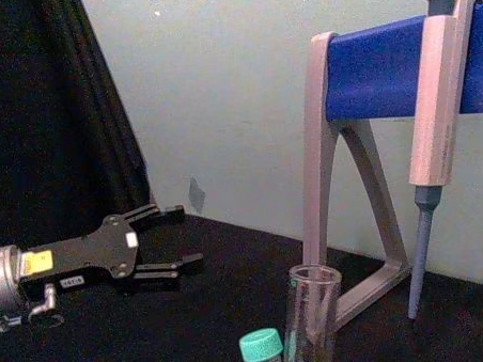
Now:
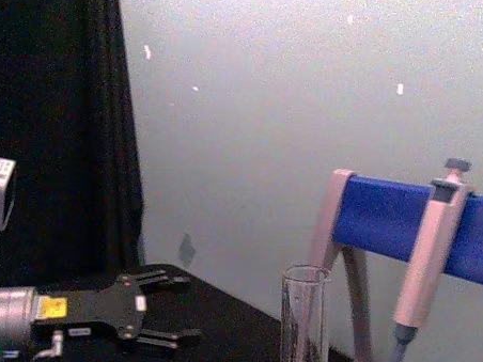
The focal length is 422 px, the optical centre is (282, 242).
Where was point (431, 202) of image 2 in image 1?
[428, 20]
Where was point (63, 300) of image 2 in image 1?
[48, 253]
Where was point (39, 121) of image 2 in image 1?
[12, 94]
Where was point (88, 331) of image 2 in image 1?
[81, 279]
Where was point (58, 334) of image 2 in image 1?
[49, 288]
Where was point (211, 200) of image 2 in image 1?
[204, 133]
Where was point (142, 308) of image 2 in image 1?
[134, 244]
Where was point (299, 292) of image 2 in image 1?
moved
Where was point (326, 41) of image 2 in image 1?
out of view
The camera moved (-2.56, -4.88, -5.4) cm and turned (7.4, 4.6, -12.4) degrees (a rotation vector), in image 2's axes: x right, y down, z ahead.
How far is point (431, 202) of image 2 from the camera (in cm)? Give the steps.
Same point in image 1: (428, 20)
Lens distortion: small
Without the rotation = (428, 20) rotated by (-7.4, -4.6, 12.4) degrees = (420, 119)
Parallax in y = 119 - 202 = -83 px
Pixels from centre = 119 - 242 = -123 px
Depth = (focal length * move down - pixels from centre * move ahead) / parallax = (422 * (-4.88) - (-123) * (-5.4)) / (-83) = (-2059.36 - 664.2) / (-83) = -2723.56 / (-83) = 32.8 cm
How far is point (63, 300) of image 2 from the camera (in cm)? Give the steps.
Same point in image 1: (48, 253)
Lens distortion: small
Without the rotation = (48, 253) rotated by (-7.4, -4.6, 12.4) degrees = (-2, 252)
Parallax in x = -2 - 63 = -65 px
Pixels from centre = -2 - 282 = -284 px
Depth = (focal length * move right - pixels from centre * move ahead) / parallax = (422 * (-2.56) - (-284) * (-5.4)) / (-65) = (-1080.32 - 1533.6) / (-65) = -2613.92 / (-65) = 40.2 cm
